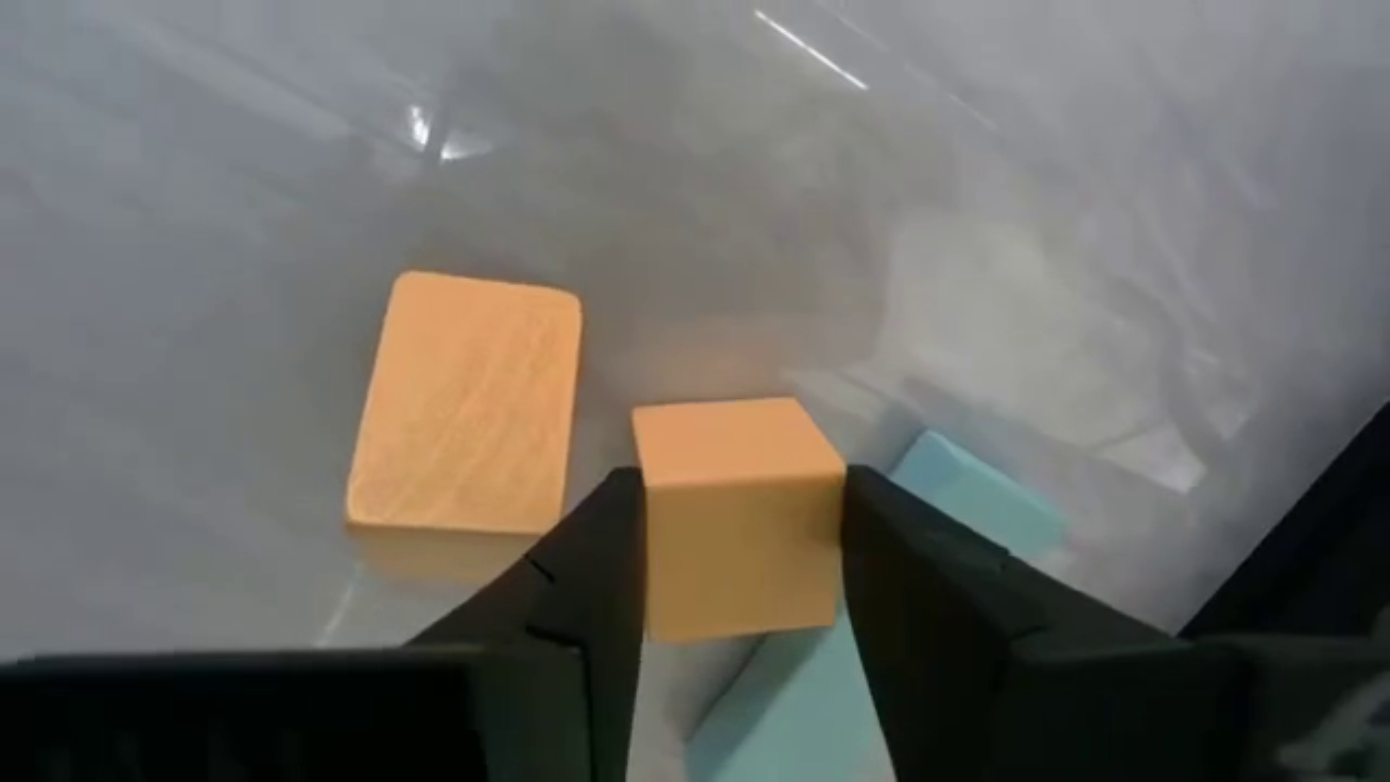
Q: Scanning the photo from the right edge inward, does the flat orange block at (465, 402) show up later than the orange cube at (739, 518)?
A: yes
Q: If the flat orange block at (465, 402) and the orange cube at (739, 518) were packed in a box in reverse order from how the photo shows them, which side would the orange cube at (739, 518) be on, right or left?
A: left
